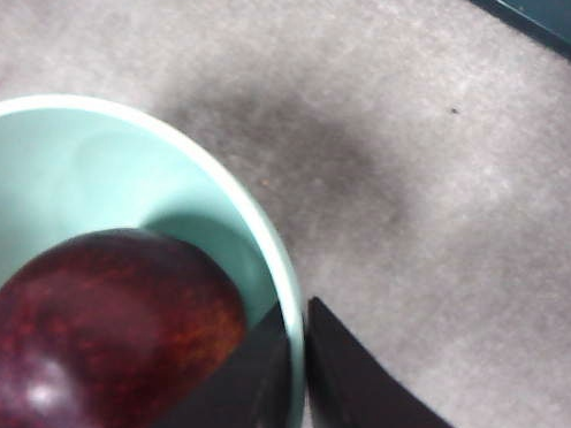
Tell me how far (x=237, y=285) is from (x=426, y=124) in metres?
0.073

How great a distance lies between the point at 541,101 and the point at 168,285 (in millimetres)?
110

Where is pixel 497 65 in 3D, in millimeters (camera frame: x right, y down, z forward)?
(60, -42, 143)

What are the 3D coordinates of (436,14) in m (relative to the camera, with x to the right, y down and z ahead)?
(0.044, -0.058, 0.148)

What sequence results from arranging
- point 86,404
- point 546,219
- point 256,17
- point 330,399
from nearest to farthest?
1. point 330,399
2. point 86,404
3. point 546,219
4. point 256,17

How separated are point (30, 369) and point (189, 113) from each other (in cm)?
9.2

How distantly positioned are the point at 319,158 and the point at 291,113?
0.017 metres

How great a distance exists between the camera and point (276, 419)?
9.6 cm

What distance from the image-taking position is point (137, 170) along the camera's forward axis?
0.148 m

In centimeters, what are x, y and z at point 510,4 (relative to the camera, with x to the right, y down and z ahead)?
(6.0, -5.6, 13.6)

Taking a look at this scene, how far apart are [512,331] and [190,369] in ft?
0.287

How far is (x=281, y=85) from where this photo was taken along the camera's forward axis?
162mm

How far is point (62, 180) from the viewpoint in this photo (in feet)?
0.491

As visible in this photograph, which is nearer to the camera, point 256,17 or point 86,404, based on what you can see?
point 86,404

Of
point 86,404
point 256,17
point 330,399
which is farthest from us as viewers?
point 256,17

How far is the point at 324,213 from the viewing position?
0.520ft

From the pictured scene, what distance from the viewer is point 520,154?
14.2cm

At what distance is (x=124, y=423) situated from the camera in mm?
110

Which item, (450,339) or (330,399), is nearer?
(330,399)

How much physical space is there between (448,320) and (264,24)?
106 mm

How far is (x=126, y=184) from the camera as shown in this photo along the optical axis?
6.00 inches

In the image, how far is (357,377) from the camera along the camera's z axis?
0.281 feet

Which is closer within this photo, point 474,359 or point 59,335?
point 59,335
